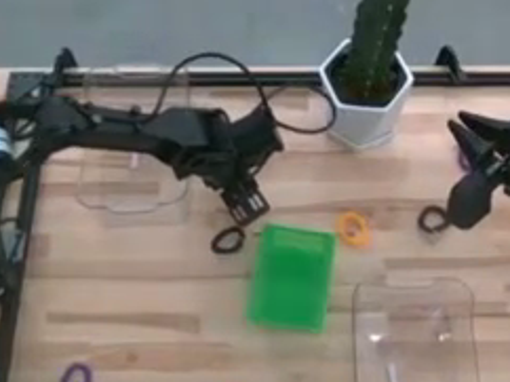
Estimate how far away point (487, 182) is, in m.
0.691
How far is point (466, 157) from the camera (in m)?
0.760
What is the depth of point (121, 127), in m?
0.788
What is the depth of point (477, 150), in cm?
72.5
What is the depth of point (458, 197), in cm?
68.6
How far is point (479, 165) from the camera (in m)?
0.719
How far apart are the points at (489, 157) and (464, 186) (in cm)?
6.1
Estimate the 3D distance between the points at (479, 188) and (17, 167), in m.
0.485
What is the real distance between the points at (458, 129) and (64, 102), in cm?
44.4
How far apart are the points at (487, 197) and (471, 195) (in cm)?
3.0
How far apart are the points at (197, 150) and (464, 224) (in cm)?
34.1
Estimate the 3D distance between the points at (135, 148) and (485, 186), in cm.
40.8
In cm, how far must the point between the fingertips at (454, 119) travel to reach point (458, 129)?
2.4
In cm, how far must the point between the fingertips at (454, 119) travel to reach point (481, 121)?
3.2
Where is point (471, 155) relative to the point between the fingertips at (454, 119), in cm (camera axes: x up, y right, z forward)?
-4.2, 1.3, -2.3
